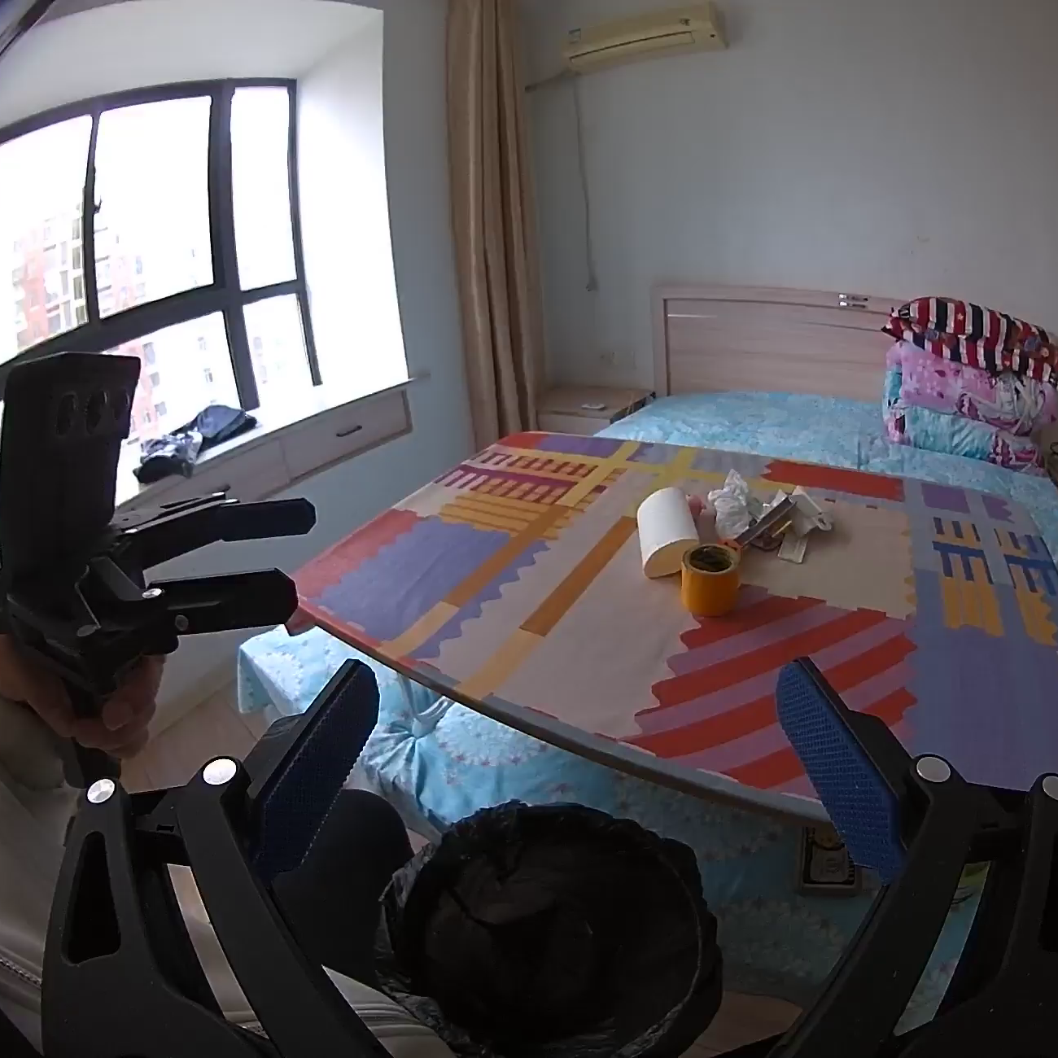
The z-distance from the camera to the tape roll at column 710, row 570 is 40.4 centimeters.
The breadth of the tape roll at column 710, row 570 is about 4.4 centimeters.
